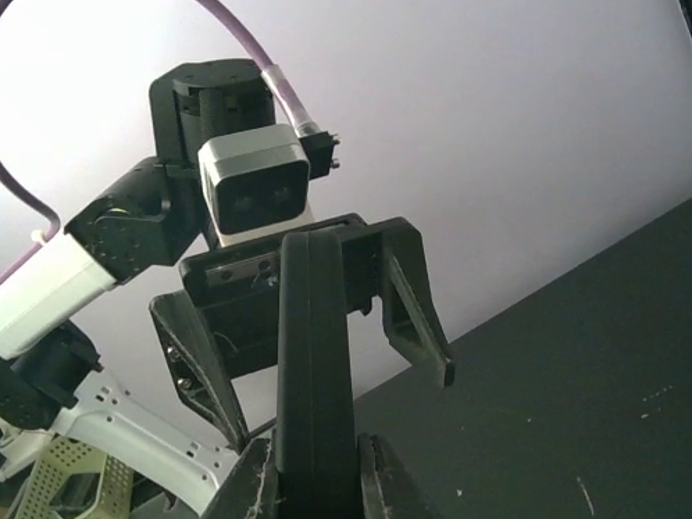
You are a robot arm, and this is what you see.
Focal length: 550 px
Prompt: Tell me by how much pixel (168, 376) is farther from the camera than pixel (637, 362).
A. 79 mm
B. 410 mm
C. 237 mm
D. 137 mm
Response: C. 237 mm

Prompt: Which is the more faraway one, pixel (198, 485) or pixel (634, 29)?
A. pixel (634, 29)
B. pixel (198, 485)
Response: A. pixel (634, 29)

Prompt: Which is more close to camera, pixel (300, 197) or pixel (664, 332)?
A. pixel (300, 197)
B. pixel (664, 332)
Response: A. pixel (300, 197)

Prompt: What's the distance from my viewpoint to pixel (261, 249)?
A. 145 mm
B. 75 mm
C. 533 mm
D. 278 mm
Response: D. 278 mm

